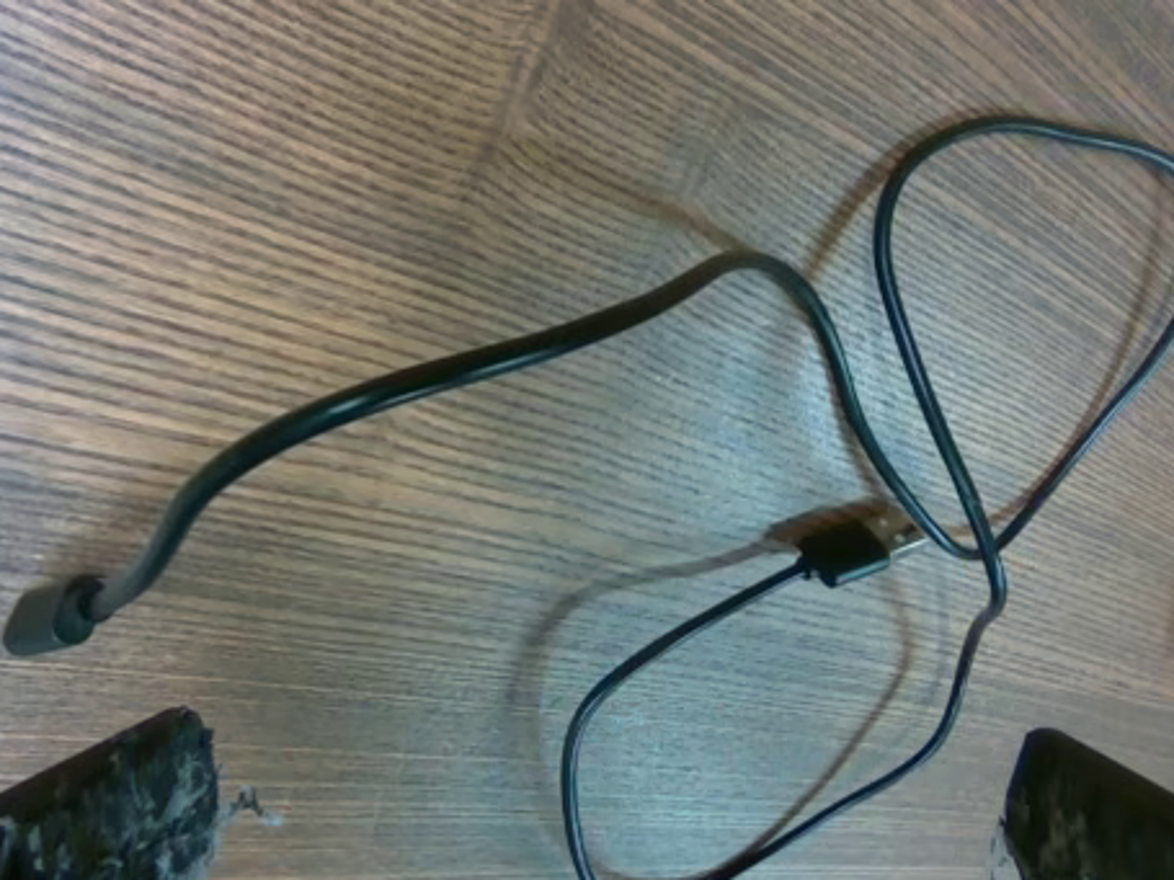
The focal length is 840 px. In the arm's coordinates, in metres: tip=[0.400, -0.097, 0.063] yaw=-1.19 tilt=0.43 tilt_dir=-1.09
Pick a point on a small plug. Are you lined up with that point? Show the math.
Small plug: pixel (50, 620)
Where the gripper would land: (448, 492)
Offset right in the picture ≈ -0.068 m
Offset up in the picture ≈ -0.011 m
Picture right, in the arm's axes = (cos(yaw), sin(yaw)) = (cos(-1.19), sin(-1.19)) = (0.372, -0.928)
Picture up, in the arm's axes = (-sin(yaw), cos(yaw)) = (0.928, 0.372)
Move = offset right * picture right + offset up * picture up = -0.068 * (0.372, -0.928) + (-0.011) * (0.928, 0.372) = (-0.036, 0.059) m
New position = tip + move = (0.400, -0.097) + (-0.036, 0.059) = (0.364, -0.038) m
Length of the move = sqrt((-0.036)^2 + 0.059^2) = 0.069 m
Lined up (within 0.02 m)? 0.069 >= 0.02, so no
